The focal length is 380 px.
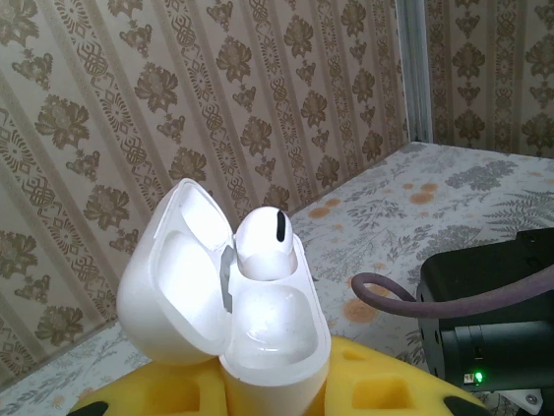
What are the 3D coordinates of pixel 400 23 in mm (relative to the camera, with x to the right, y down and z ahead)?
(264, -395, 828)

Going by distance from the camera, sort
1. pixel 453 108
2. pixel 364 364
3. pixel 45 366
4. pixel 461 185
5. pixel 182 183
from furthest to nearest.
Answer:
pixel 453 108, pixel 461 185, pixel 45 366, pixel 182 183, pixel 364 364

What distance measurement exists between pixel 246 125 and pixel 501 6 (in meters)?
0.50

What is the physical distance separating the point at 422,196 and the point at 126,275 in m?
0.68

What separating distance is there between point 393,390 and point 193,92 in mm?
603

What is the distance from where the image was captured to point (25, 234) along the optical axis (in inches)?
20.42

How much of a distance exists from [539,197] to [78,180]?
69.0 cm

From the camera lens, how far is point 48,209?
52.9 cm

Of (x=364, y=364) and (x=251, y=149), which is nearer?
(x=364, y=364)

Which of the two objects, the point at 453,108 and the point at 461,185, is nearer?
the point at 461,185

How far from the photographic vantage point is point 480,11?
0.72 meters

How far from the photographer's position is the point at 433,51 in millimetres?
833

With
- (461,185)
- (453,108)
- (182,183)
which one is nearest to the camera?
(182,183)

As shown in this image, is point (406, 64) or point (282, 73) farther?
point (406, 64)

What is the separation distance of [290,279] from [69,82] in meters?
0.54

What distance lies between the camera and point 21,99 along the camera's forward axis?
0.48 m

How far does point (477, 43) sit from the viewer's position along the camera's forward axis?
754 mm

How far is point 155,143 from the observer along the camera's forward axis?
23.41 inches

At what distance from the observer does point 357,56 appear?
0.79 m

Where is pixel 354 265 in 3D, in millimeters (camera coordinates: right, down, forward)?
(113, 84, 561)

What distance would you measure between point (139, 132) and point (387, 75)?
0.56m

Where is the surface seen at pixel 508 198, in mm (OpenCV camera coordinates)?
(365, -15, 610)

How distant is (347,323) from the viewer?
1.532 feet
